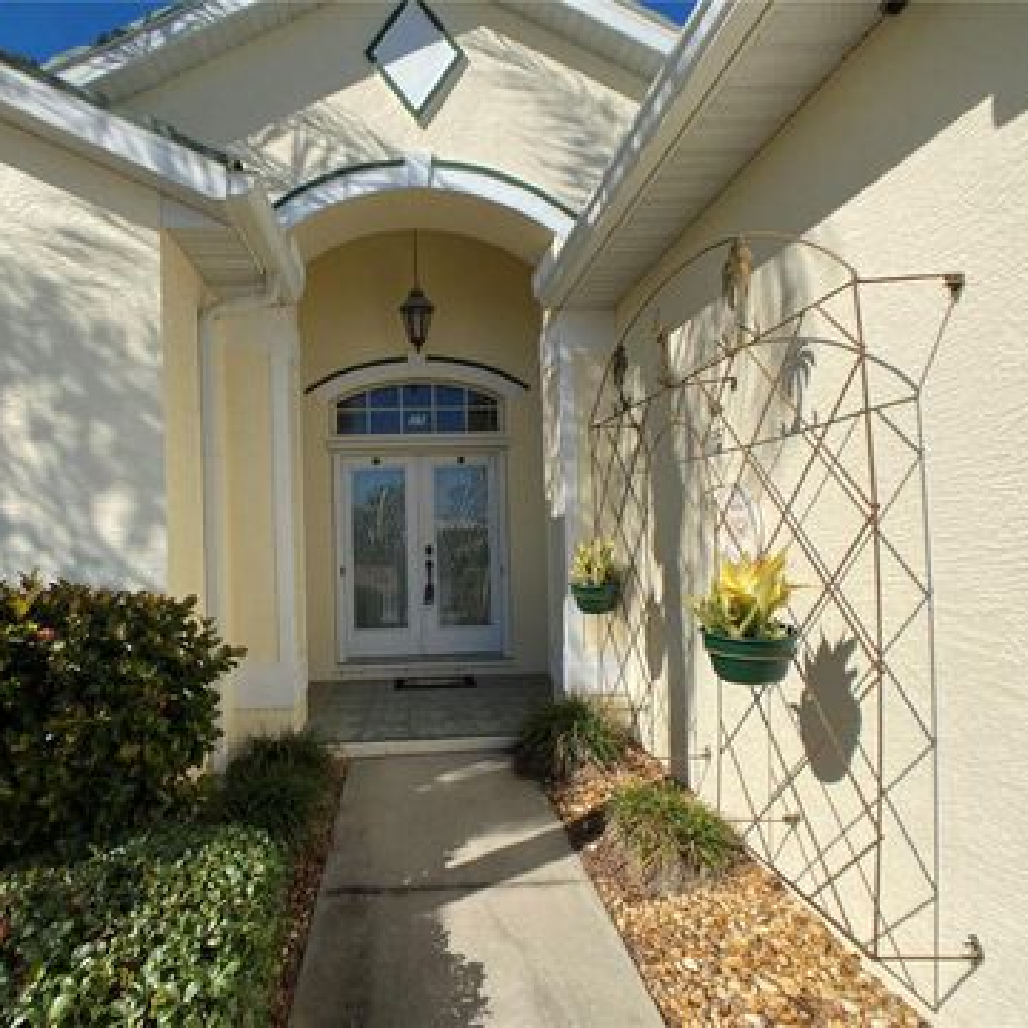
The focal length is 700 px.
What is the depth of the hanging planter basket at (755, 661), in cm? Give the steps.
Edges: (704, 647), (796, 650)
Actual size ≈ 38.1 cm
Size in pixels = √((796 - 704)² + (650 - 647)²) = 92 px
Distance from the camera = focal length · actual size / size in pixels = 700 · 38.1 / 92 = 289.9 cm
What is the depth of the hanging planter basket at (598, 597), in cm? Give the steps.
Edges: (572, 597), (620, 595)
Actual size ≈ 36.6 cm
Size in pixels = √((620 - 572)² + (597 - 595)²) = 48 px
Distance from the camera = focal length · actual size / size in pixels = 700 · 36.6 / 48 = 533.8 cm
